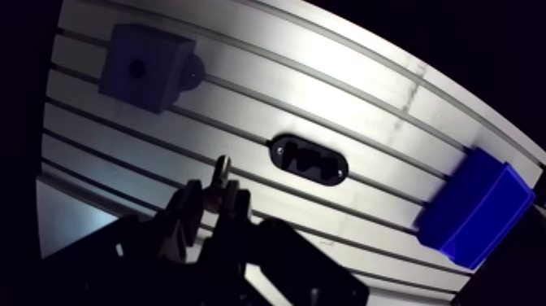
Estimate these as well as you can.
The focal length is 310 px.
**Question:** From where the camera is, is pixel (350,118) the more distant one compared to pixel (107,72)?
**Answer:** yep

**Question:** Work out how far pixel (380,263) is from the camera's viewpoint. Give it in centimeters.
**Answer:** 46.4 cm

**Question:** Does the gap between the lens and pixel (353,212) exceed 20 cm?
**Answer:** yep

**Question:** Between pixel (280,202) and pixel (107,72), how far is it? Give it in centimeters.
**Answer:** 26.9 cm

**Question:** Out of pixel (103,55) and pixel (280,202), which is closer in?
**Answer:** pixel (103,55)

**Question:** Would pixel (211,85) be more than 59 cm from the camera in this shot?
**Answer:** nope

